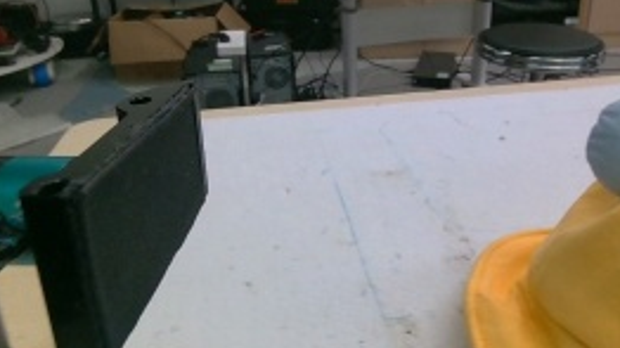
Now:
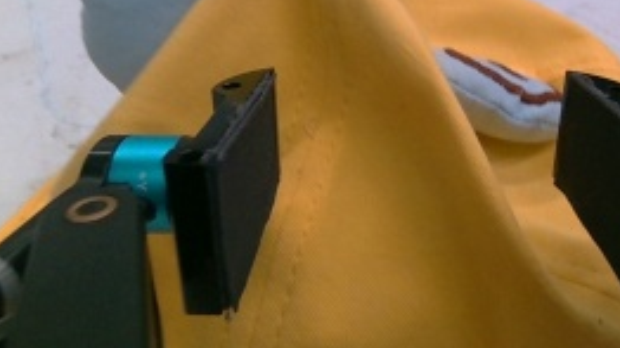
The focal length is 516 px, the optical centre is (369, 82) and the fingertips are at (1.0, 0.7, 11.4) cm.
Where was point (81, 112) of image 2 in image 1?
[459, 218]
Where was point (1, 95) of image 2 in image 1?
[397, 197]
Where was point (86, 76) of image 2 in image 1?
[452, 195]
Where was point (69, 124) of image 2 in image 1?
[453, 224]
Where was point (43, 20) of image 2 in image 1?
[404, 152]
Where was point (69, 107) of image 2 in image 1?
[449, 213]
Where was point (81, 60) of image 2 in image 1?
[443, 183]
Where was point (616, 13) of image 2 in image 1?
out of view
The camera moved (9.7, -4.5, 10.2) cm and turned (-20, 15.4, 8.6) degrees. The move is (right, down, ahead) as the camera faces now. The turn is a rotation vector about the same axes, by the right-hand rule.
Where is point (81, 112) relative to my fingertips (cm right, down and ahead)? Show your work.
Match in image 1: (459, 218)
Lens distortion: small
Without the rotation = (459, 218) rotated by (20, -15.4, -8.6) degrees = (323, 30)
Parallax in x = 323 − 81 = 242 px
Pixels from centre = 323 − 369 = -46 px
Depth = (focal length × move right − pixels from centre × move ahead) ÷ parallax = (516 × 9.7 − (-46) × 10.2) ÷ 242 = (5005.2 − (-469.2)) ÷ 242 = 5474.4 ÷ 242 = 22.6 cm
Right of the camera = (x − centre x) × depth ÷ focal length = (81 − 369) × 22.6 ÷ 516 = -12.6 cm
Down from the camera = (y − centre y) × depth ÷ focal length = (112 − 82) × 22.6 ÷ 516 = 1.3 cm
From the fingertips = (right, down, depth) − fingertips = (-12.6, 1.3, 22.6) − (1.0, 0.7, 11.4) = (-13.6, 0.6, 11.2) cm
Between the fingers? no
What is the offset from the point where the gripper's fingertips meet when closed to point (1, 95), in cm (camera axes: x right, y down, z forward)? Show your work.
Match in image 1: (397, 197)
Lens distortion: small
Without the rotation = (397, 197) rotated by (20, -15.4, -8.6) degrees = (260, 20)
Parallax in x = 260 − 1 = 259 px
Pixels from centre = 260 − 369 = -109 px
Depth = (focal length × move right − pixels from centre × move ahead) ÷ parallax = (516 × 9.7 − (-109) × 10.2) ÷ 259 = (5005.2 − (-1111.8)) ÷ 259 = 6117 ÷ 259 = 23.6 cm
Right of the camera ≈ -17.1 cm
Down from the camera ≈ 0.6 cm
From the fingertips = (right, down, depth) − fingertips = (-17.1, 0.6, 23.6) − (1.0, 0.7, 11.4) = (-18.1, -0.1, 12.2) cm
Between the fingers? no
